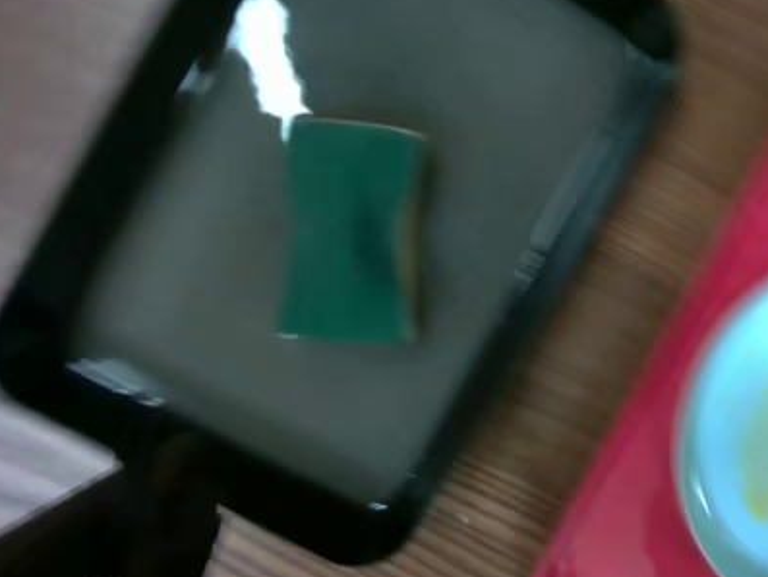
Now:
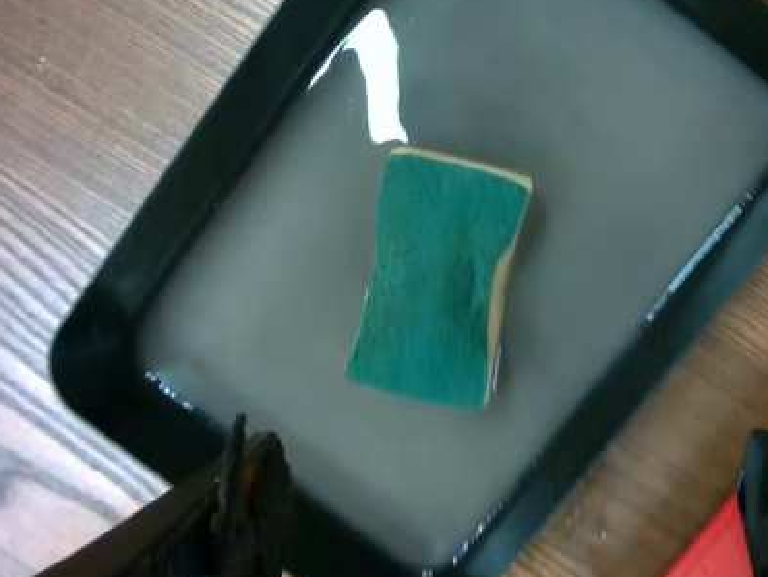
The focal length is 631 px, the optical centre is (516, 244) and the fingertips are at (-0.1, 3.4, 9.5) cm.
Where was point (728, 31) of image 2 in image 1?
out of view
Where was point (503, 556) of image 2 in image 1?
[436, 478]
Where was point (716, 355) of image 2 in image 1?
[607, 268]
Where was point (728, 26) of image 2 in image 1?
out of view
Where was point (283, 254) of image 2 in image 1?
[202, 233]
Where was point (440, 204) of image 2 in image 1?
[341, 161]
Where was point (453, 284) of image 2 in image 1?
[363, 234]
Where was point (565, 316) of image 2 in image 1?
[469, 253]
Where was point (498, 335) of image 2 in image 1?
[412, 276]
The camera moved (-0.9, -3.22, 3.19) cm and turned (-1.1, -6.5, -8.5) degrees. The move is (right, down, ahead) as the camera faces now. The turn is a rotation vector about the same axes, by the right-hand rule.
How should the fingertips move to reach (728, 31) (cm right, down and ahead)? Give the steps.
Same point in image 1: out of view, so can't triangulate
Depth ≈ 23.9 cm
Right of the camera = (x − centre x) × depth ÷ focal length = (728 − 516) × 23.9 ÷ 631 = 8.0 cm
Down from the camera = (y − centre y) × depth ÷ focal length = (31 − 244) × 23.9 ÷ 631 = -8.1 cm
Offset = (right, down, depth) − fingertips = (8.0, -8.1, 23.9) − (-0.1, 3.4, 9.5) = (8.1, -11.5, 14.4) cm
Would closing now pinch that exact spot? no
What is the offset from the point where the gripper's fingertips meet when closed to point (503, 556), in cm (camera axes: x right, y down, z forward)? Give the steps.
Same point in image 1: (436, 478)
Lens distortion: small
Corrected for the turn = (436, 478) rotated by (1.1, 6.5, 8.5) degrees = (476, 453)
Parallax in y = 453 − 556 = -103 px
Pixels from centre = 453 − 244 = 209 px
Depth = (focal length × move down − pixels from centre × move ahead) ÷ parallax = (631 × (-3.22) − 209 × 3.19) ÷ (-103) = (-2031.82 − 666.71) ÷ (-103) = -2698.53 ÷ (-103) = 26.2 cm
Right of the camera ≈ -0.5 cm
Down from the camera ≈ 13.1 cm
Offset = (right, down, depth) − fingertips = (-0.5, 13.1, 26.2) − (-0.1, 3.4, 9.5) = (-0.4, 9.7, 16.7) cm
Would closing now pinch that exact spot? no
